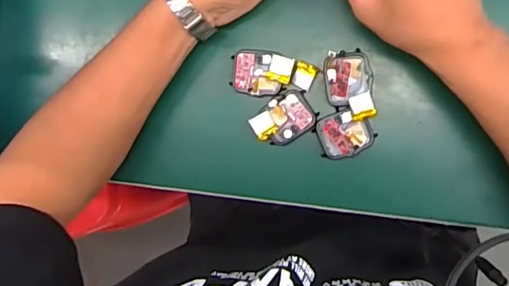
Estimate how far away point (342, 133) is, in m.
0.412
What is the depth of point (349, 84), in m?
0.400
